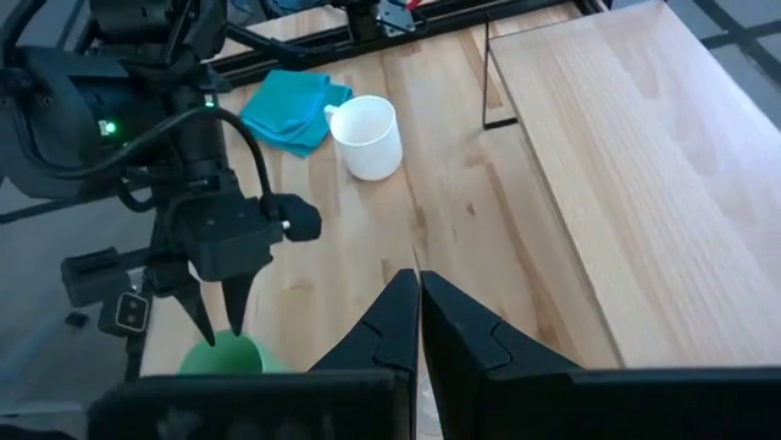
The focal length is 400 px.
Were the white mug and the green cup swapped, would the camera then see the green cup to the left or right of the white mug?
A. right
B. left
A.
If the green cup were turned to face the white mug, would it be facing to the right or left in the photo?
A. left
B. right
B.
